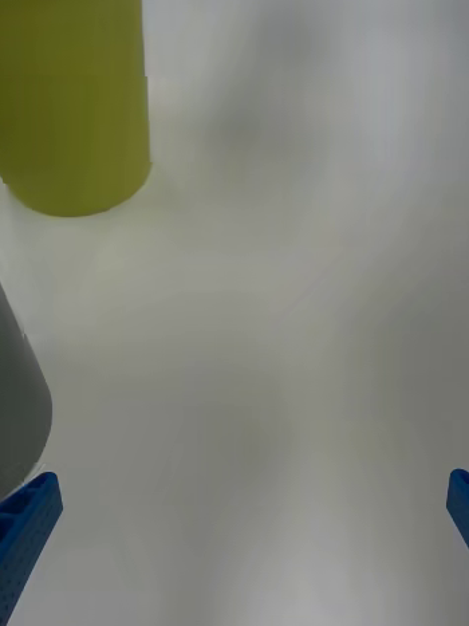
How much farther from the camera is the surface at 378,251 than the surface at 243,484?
From the viewpoint, the surface at 378,251 is farther than the surface at 243,484 by approximately 0.127 meters.

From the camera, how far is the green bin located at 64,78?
From the viewpoint of this photo, the green bin located at 64,78 is 0.423 meters away.

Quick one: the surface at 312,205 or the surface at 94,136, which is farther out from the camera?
Out of the surface at 94,136 and the surface at 312,205, the one further from the camera is the surface at 312,205.

